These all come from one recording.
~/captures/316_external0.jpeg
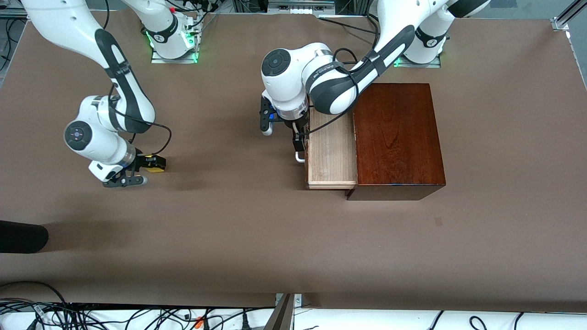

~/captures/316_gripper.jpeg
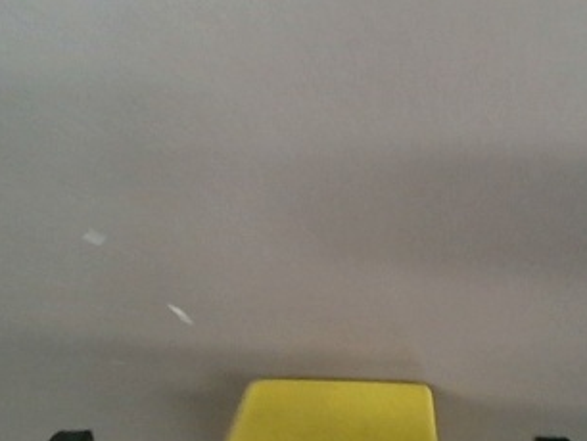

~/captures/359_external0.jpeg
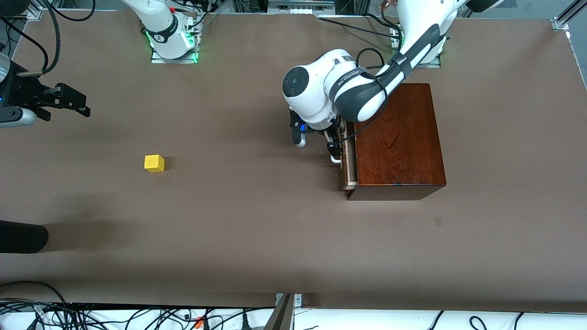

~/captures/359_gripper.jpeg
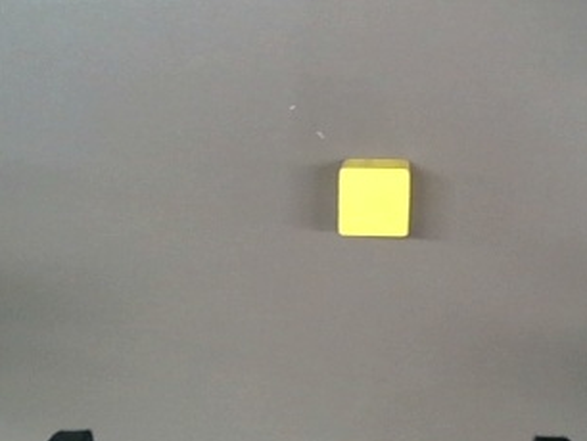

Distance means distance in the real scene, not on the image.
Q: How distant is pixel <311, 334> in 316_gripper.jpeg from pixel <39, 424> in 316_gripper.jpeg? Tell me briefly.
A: They're about 8 centimeters apart.
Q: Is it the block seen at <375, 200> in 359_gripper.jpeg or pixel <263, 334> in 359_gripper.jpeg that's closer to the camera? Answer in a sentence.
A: The block seen at <375, 200> in 359_gripper.jpeg is closer to the camera.
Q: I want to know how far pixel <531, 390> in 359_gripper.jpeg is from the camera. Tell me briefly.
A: Its depth is about 59 centimeters.
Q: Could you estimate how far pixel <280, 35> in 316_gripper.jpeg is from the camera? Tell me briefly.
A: 18 centimeters, roughly.
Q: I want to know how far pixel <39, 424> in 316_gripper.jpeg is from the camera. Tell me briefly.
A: About 22 centimeters from the camera.
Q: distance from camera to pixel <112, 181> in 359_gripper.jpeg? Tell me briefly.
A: It's 61 centimeters away.
